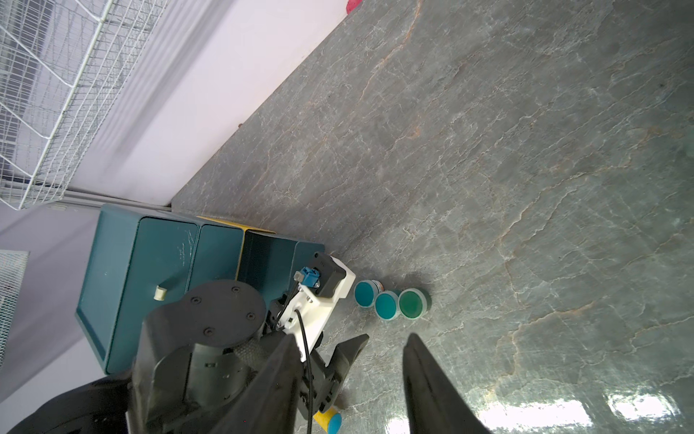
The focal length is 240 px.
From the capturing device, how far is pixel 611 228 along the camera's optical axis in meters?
0.239

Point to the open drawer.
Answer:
[263, 255]

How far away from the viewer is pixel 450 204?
0.325 meters

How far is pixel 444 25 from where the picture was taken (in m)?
0.376

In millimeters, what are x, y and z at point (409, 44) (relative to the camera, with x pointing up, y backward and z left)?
(258, -404, -101)

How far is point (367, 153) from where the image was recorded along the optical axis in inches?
16.24

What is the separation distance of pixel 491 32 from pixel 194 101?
1.983ft

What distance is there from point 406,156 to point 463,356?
257mm

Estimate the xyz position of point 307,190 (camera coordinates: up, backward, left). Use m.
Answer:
(0.038, -0.473, 0.079)

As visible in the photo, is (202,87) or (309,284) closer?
(309,284)

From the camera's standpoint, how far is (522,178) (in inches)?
11.29

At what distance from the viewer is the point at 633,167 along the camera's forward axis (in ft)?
0.782

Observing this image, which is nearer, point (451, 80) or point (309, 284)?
point (309, 284)

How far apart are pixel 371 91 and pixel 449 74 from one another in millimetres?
130

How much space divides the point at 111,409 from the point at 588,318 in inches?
16.17

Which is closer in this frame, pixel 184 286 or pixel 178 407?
pixel 178 407

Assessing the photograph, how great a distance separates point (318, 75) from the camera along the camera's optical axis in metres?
0.511

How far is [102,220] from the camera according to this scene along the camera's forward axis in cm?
40.5
